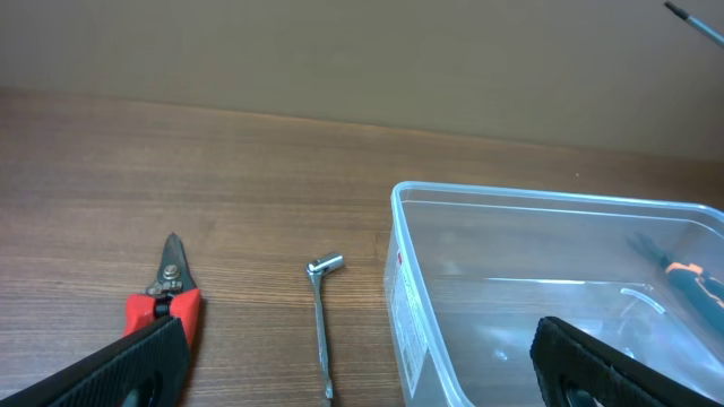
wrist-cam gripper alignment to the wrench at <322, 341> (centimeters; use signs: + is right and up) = -3, -14
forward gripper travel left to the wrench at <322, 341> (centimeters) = 13
